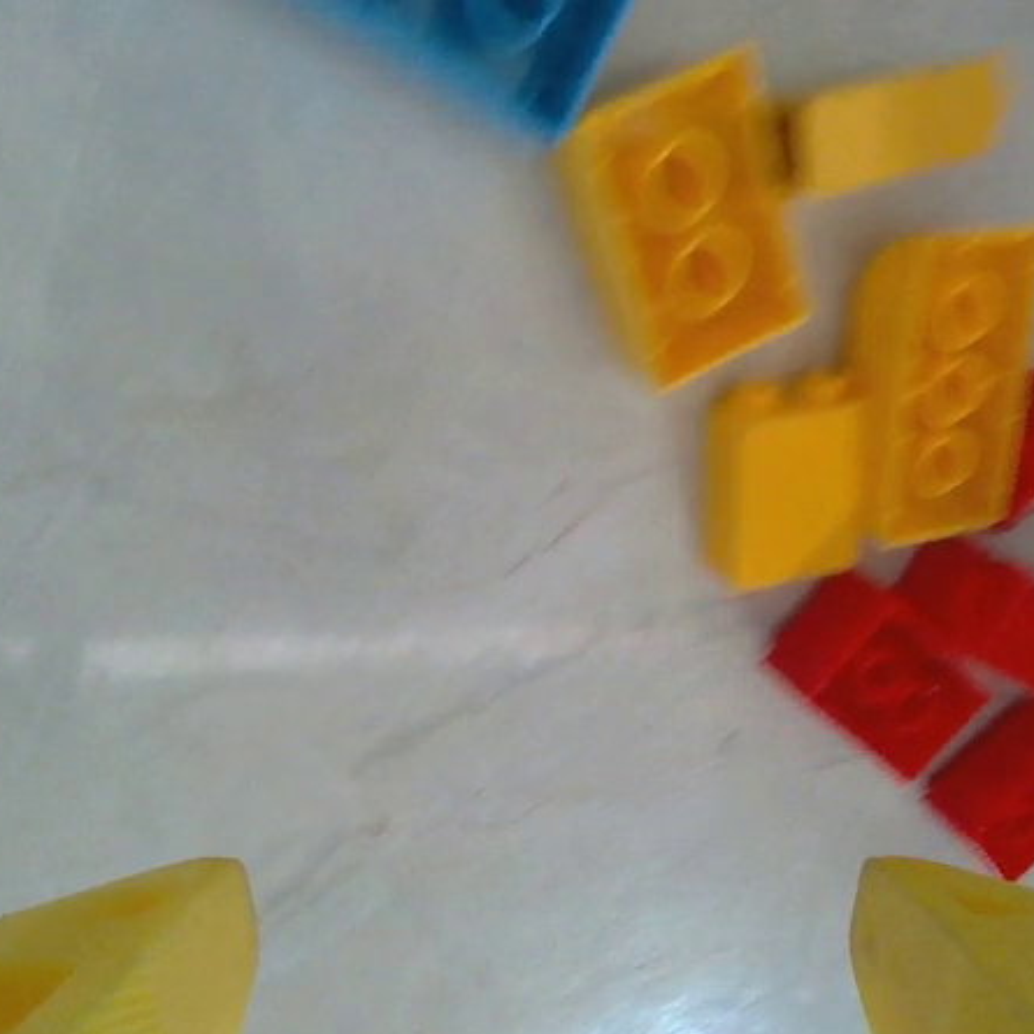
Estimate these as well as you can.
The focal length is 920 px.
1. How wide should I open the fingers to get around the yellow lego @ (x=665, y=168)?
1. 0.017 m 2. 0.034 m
2
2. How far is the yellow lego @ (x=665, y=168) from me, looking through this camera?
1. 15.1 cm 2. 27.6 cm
1
